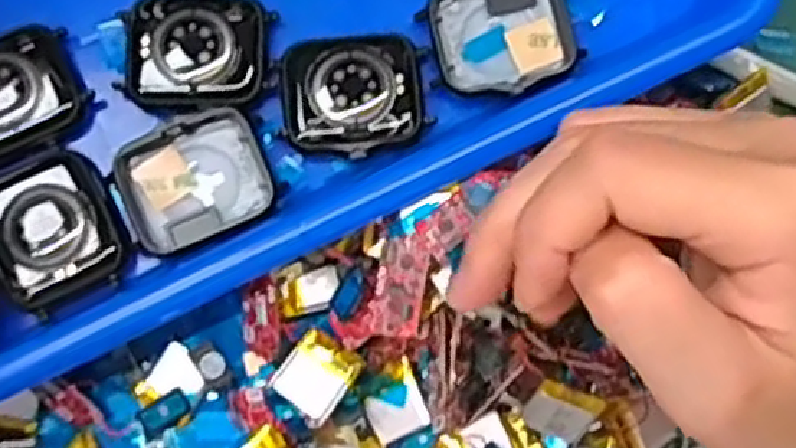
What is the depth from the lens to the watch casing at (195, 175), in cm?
29.2
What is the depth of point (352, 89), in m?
0.291
